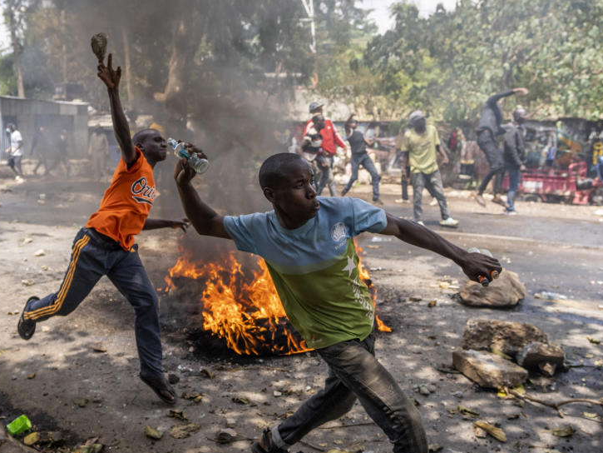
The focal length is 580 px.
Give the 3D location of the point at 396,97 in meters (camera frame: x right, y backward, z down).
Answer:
(3.11, -18.93, -4.23)

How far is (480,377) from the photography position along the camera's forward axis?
12.4 feet

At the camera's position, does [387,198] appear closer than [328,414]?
No

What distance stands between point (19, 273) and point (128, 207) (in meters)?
3.47

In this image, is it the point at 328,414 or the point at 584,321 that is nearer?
the point at 328,414

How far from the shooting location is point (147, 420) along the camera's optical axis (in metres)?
3.39

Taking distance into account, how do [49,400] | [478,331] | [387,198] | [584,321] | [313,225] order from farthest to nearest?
[387,198], [584,321], [478,331], [49,400], [313,225]

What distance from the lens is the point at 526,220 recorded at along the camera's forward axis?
11.9m

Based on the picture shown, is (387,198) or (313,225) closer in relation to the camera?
(313,225)

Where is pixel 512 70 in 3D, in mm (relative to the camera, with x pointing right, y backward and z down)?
(6116, -16630, -4511)

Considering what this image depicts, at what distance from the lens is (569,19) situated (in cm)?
1591

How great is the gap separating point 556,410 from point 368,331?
1.75 m

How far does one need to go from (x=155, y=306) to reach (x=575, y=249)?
7144 millimetres

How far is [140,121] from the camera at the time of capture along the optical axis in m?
10.4

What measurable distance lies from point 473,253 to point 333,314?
667 millimetres

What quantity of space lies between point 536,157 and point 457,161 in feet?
7.45

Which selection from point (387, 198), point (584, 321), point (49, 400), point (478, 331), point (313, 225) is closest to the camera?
point (313, 225)

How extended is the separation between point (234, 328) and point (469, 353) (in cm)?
179

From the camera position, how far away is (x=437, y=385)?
385 cm

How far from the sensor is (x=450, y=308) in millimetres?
5456

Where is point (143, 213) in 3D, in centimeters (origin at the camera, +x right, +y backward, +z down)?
(-98, -363, -8)

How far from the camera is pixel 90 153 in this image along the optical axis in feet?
64.2

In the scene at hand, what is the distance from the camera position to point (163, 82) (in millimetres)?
10940
